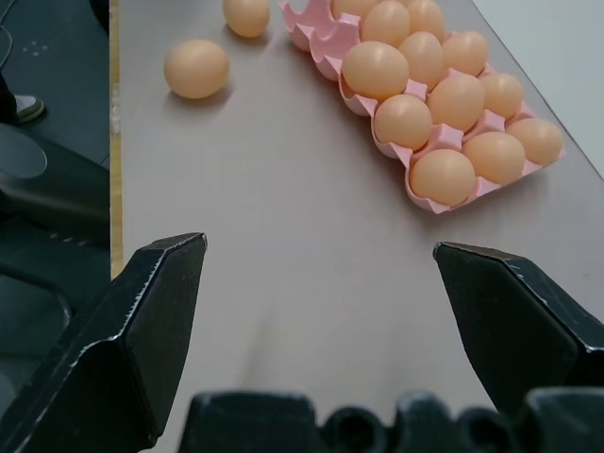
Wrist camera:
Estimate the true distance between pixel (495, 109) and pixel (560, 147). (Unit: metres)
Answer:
0.052 m.
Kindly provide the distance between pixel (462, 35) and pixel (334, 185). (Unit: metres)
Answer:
0.178 m.
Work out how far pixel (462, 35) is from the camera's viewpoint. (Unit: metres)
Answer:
0.307 m.
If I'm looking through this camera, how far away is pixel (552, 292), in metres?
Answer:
0.065 m.
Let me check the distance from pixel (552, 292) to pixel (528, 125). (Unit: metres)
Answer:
0.254 m.
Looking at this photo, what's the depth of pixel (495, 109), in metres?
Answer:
0.280 m.
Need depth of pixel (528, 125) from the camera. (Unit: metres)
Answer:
0.270 m.
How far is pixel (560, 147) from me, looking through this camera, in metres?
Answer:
0.264 m.
